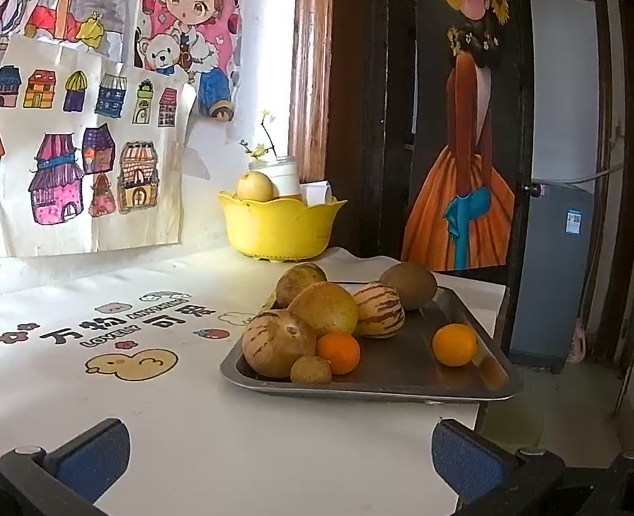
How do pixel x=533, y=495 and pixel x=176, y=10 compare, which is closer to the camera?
pixel x=533, y=495
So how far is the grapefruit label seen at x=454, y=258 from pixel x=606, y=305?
not in the image
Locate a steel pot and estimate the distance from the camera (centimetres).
no steel pot visible
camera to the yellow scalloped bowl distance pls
roughly 69.4 cm
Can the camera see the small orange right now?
yes
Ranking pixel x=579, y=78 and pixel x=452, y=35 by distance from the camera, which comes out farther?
pixel x=579, y=78
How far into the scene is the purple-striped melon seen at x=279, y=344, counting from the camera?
roughly 30.0 cm
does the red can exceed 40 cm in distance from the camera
red can not visible
